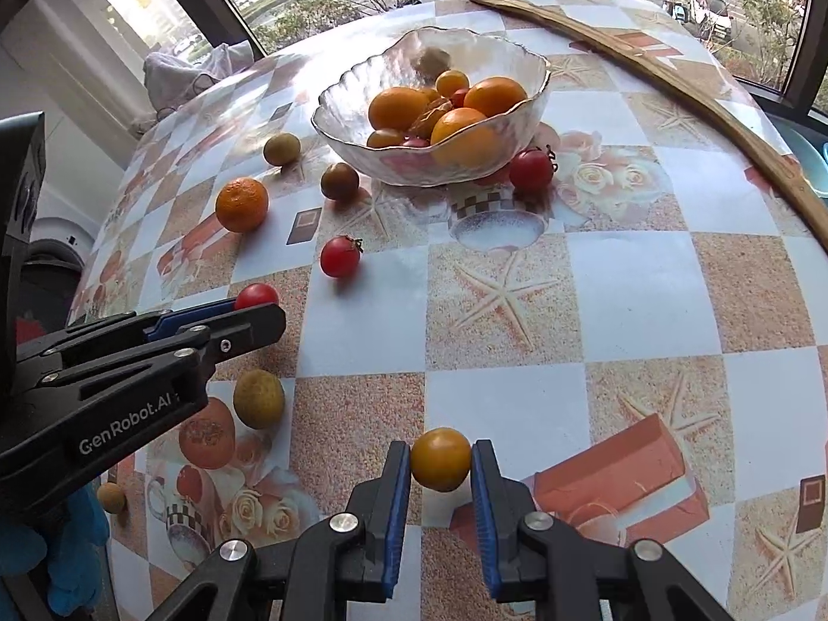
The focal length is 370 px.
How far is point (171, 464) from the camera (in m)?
0.176
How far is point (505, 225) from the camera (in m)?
0.165
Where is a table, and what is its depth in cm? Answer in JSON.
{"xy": [626, 288], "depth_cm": 14.2}
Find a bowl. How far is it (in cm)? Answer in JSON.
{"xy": [531, 68], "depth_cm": 14.5}
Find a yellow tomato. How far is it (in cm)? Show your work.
Position in the image: (441, 458)
Edges: (440, 427), (440, 492)
Size in pixels = 492 − 427 = 65 px
Real size ≈ 2.1 cm
Depth = focal length × real size ÷ size in pixels = 370 × 2.1 ÷ 65 = 12.0 cm
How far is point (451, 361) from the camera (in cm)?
15.2
